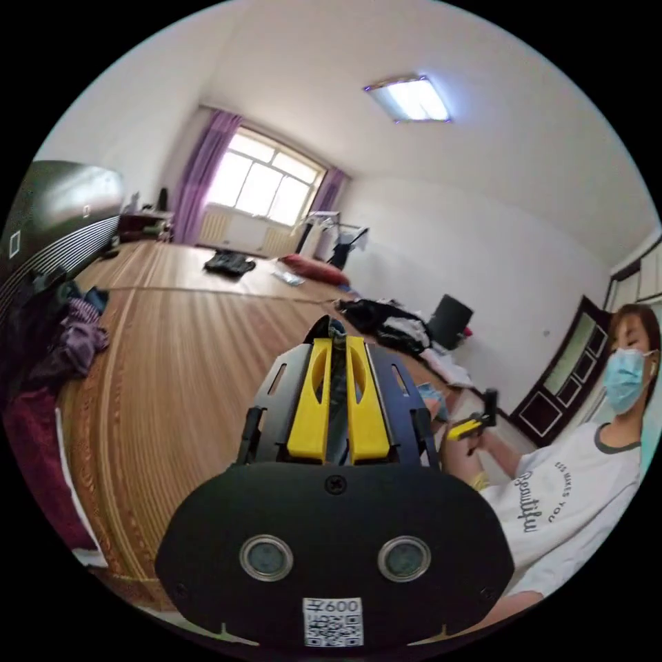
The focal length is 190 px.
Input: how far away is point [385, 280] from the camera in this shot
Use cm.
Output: 377.1 cm
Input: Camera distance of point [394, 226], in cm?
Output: 356.9 cm
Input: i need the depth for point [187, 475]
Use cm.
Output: 26.5 cm
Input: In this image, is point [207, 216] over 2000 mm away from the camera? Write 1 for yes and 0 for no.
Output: 1
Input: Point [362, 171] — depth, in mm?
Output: 3682 mm
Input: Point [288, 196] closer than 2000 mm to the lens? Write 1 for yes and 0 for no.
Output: 0
